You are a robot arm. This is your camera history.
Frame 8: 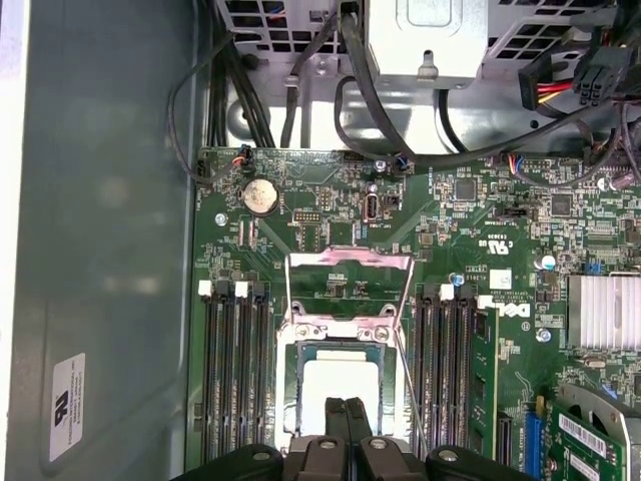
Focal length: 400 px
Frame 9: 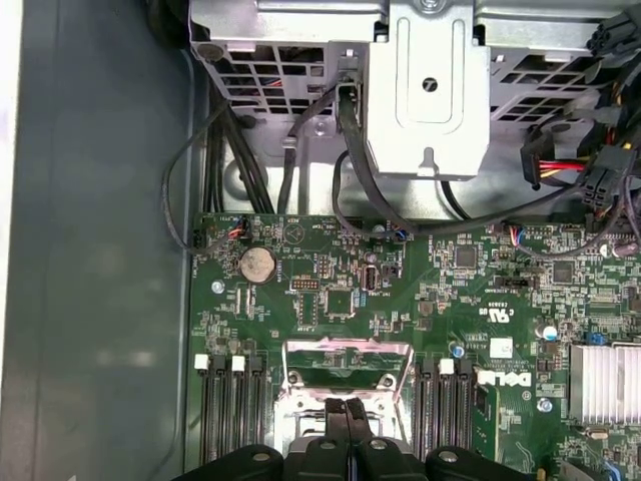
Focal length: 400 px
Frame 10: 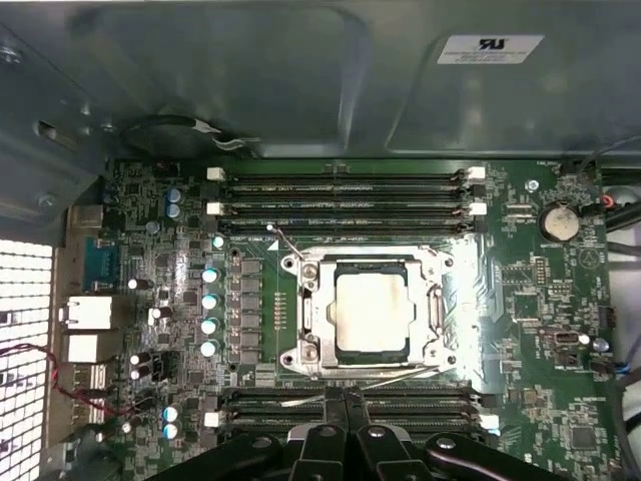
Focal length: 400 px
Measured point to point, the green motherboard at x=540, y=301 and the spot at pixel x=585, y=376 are 5 cm apart.
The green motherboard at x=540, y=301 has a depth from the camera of 23 cm.
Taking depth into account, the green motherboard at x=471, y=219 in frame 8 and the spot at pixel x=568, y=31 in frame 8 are 11 cm apart.
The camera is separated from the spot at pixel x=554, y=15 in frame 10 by 11 cm.
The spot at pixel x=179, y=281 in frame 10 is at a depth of 23 cm.
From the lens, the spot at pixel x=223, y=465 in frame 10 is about 9 cm away.
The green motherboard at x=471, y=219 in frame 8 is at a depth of 24 cm.
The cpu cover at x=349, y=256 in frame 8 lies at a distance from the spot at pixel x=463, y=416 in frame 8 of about 12 cm.
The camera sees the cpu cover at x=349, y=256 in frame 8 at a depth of 24 cm.
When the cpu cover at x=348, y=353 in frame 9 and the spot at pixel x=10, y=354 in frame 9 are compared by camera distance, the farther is the cpu cover at x=348, y=353 in frame 9.
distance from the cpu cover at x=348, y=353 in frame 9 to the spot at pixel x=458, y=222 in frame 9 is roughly 10 cm
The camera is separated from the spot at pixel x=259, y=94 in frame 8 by 26 cm.
